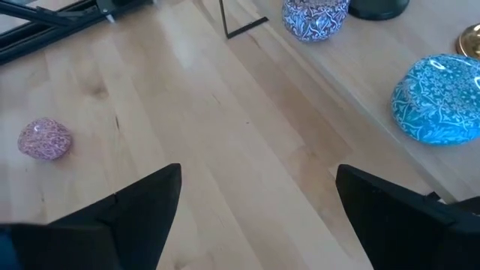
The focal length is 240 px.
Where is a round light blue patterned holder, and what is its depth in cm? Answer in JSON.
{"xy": [436, 97], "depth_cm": 15.9}
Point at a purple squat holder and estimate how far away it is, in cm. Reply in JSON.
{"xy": [46, 137], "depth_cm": 36.3}
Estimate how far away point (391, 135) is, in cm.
19.4
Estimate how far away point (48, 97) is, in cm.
45.5
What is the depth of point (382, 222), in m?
0.078
